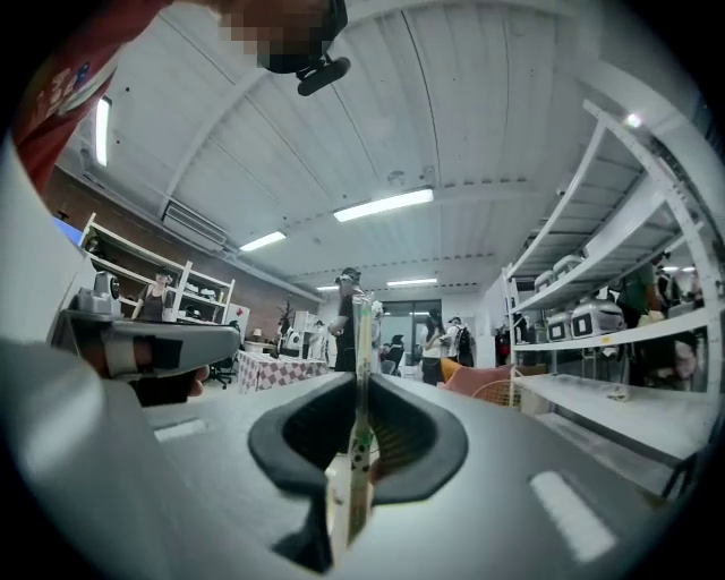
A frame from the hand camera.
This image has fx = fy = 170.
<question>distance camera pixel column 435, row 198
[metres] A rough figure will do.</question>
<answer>Roughly 1.81 metres.</answer>
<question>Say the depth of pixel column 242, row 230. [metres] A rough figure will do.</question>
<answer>The depth is 2.81 metres.</answer>
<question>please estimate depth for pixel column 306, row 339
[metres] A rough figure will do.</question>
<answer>It's about 5.54 metres away.</answer>
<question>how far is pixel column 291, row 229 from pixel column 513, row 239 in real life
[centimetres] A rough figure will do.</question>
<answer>The distance is about 406 centimetres.</answer>
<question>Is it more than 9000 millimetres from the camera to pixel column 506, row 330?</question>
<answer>nope</answer>
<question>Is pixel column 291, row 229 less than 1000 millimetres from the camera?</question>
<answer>nope</answer>
